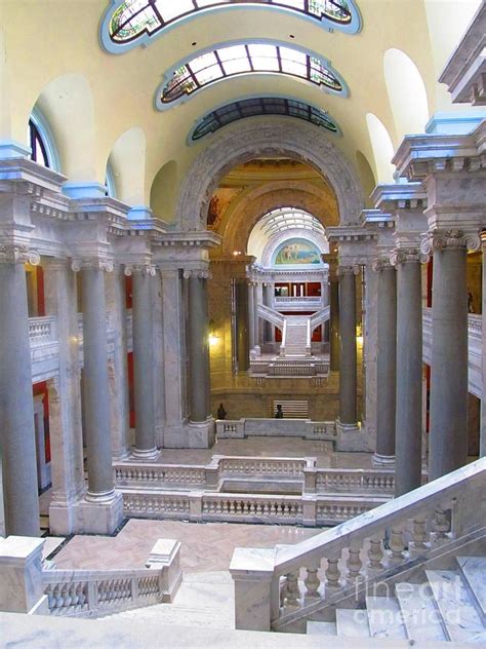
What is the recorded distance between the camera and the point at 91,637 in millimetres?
1971

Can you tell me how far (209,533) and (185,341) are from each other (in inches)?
327

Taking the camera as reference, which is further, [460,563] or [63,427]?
[63,427]

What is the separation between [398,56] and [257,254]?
113ft

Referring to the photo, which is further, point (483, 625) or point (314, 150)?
point (314, 150)

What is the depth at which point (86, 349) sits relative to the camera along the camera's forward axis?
1298 cm

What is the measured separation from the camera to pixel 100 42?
33.8 feet

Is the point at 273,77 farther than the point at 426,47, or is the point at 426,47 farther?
the point at 273,77

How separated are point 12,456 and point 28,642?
27.8 ft

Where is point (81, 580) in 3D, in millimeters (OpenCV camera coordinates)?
(-2293, 3632, 7445)

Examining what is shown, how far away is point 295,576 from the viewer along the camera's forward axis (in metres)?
5.26

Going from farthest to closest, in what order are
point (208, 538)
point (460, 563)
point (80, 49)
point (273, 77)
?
point (273, 77) → point (208, 538) → point (80, 49) → point (460, 563)

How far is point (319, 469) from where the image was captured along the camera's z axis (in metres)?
14.1

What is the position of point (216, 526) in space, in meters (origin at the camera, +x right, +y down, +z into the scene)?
(-0.64, 4.91, 12.78)

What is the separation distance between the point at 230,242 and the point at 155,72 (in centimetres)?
1712

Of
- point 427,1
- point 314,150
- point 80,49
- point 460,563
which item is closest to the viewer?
point 460,563

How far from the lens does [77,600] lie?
741 cm

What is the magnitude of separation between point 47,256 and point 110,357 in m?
4.43

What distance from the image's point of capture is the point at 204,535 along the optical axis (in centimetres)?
1233

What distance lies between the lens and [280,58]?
13.9 metres

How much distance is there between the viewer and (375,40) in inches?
384

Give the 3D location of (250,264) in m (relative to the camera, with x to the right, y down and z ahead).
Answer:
(0.45, -3.50, 30.56)

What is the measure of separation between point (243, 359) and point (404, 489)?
1935 cm
